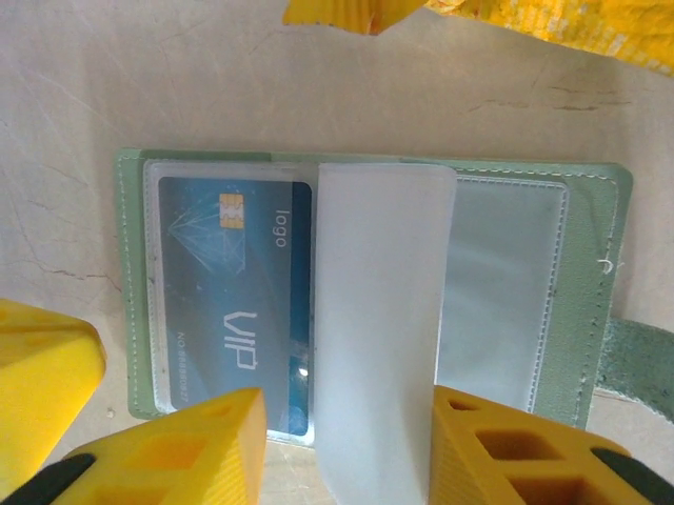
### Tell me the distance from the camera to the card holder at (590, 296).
About 10.9cm

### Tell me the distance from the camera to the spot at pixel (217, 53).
About 13.6cm

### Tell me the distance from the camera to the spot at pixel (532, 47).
About 11.0cm

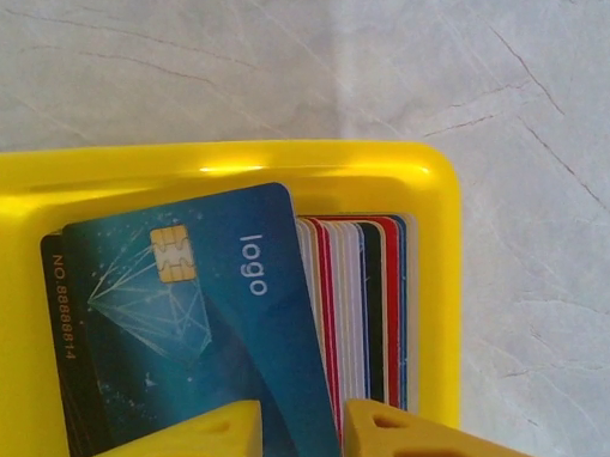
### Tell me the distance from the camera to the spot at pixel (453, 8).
About 13.7cm

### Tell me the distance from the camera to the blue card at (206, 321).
About 9.0cm

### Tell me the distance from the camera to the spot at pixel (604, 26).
About 15.4cm

